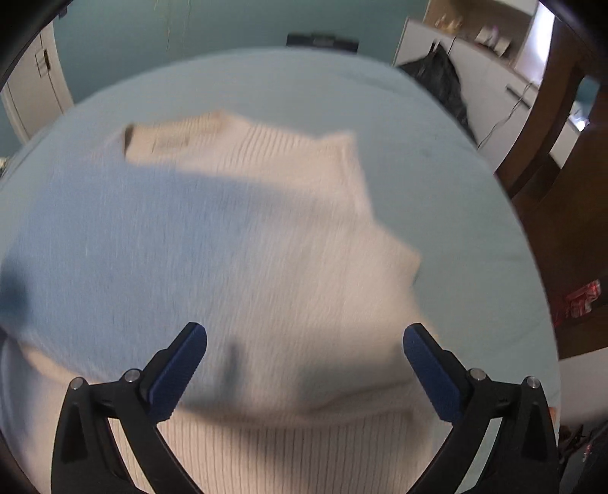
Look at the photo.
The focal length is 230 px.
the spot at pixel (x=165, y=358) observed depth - 7 centimeters
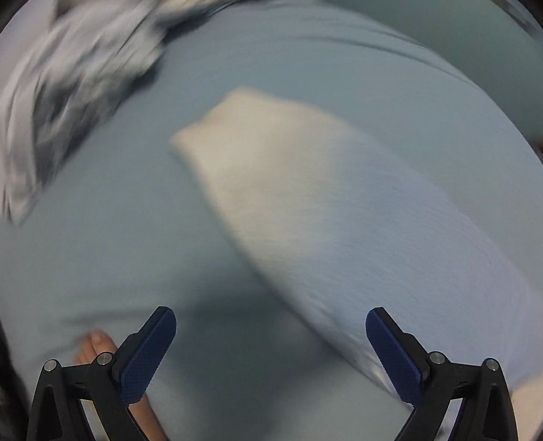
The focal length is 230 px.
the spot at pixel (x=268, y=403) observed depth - 15 centimeters
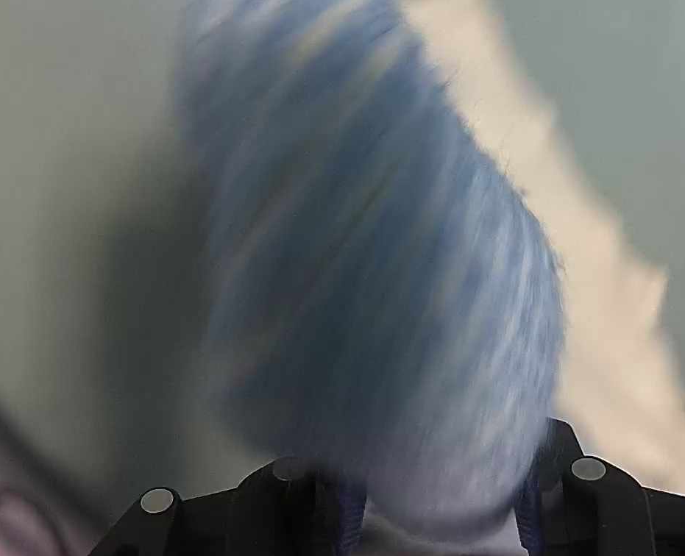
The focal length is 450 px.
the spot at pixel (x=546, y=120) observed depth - 29 centimeters
